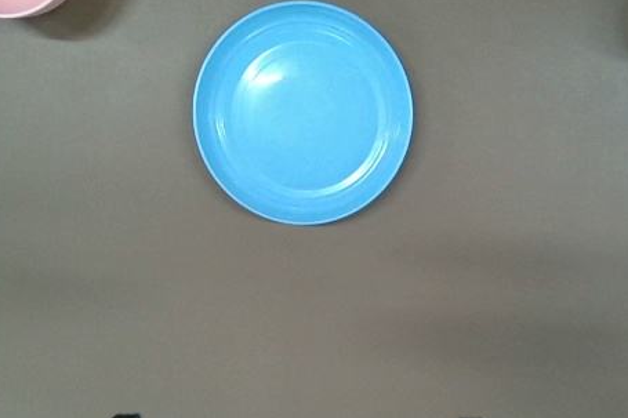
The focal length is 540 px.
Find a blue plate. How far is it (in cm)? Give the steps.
Location: (304, 113)
Opposite edges: (302, 2), (302, 225)
Span in pixels = 225 - 2 = 223 px
Real span ≈ 20.0 cm
Depth = focal length × real span / span in pixels = 540 × 20.0 / 223 = 48.4 cm
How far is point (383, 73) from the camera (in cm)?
48.7
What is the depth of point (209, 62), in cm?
47.3
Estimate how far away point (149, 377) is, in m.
0.560
